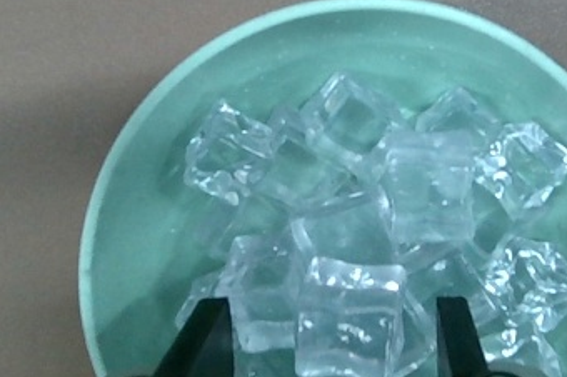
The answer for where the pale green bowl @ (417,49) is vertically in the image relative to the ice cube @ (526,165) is up.
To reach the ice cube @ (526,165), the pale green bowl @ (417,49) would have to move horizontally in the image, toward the right.
